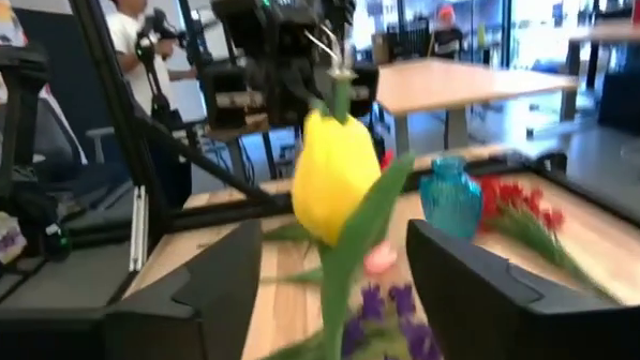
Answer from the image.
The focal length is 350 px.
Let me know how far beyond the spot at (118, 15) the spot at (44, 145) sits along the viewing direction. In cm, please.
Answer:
67 cm.
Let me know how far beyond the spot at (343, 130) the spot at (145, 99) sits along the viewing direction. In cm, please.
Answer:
161 cm.
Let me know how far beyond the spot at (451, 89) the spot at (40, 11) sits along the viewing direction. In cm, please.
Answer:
115 cm.
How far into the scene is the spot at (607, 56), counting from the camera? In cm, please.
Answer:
339 cm.
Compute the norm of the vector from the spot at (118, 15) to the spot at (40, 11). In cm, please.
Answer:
172 cm.
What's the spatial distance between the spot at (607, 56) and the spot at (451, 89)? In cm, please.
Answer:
291 cm.
